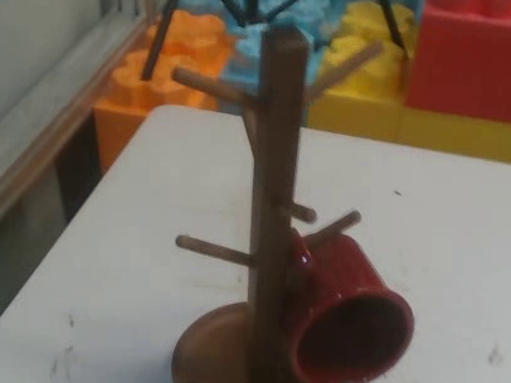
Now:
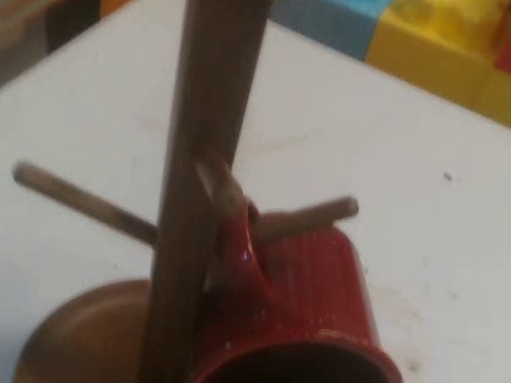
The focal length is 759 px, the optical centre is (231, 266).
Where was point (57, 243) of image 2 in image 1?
[158, 300]
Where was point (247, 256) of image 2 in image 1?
[306, 259]
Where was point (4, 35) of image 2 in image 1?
[44, 175]
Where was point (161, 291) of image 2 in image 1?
[263, 294]
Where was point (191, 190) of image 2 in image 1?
[274, 227]
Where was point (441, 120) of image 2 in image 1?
[381, 155]
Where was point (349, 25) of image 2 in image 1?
hidden
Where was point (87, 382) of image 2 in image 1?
[216, 373]
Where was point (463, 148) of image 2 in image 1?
[402, 170]
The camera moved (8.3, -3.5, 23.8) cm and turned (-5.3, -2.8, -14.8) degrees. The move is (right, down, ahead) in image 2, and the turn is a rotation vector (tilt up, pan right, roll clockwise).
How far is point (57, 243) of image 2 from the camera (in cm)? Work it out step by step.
In image 1: (158, 300)
Lens distortion: small
With the camera's turn undone = (158, 300) rotated by (5.3, 2.8, 14.8) degrees = (198, 216)
Disparity in x = 198 - 57 = 141 px
Pixels from centre = 198 - 231 = -33 px
Depth = (focal length * move right - pixels from centre * move ahead) / disparity = (759 * 8.3 - (-33) * 23.8) / 141 = (6299.7 - (-785.4)) / 141 = 7085.1 / 141 = 50.2 cm
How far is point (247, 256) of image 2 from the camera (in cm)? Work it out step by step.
In image 1: (306, 259)
Lens distortion: small
With the camera's turn undone = (306, 259) rotated by (5.3, 2.8, 14.8) degrees = (352, 213)
Disparity in x = 352 - 247 = 105 px
Pixels from centre = 352 - 231 = 121 px
Depth = (focal length * move right - pixels from centre * move ahead) / disparity = (759 * 8.3 - 121 * 23.8) / 105 = (6299.7 - 2879.8) / 105 = 3419.9 / 105 = 32.6 cm
